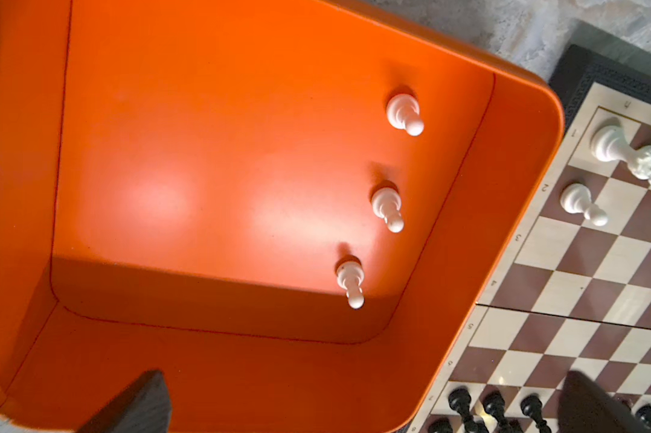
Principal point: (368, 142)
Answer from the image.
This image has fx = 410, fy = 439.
Prompt: Roughly where is the white pawn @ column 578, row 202 relative to the camera, in centimeters? Use x forward, y right, z down for the axes and give x, y, z.
Response: 21.7, 11.4, 2.3

Prompt: from the fingertips to the bare brown square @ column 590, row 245, what's the x, y, z offset in centimeters? axes are x forward, y right, z down.
Response: 15.2, 13.8, -0.1

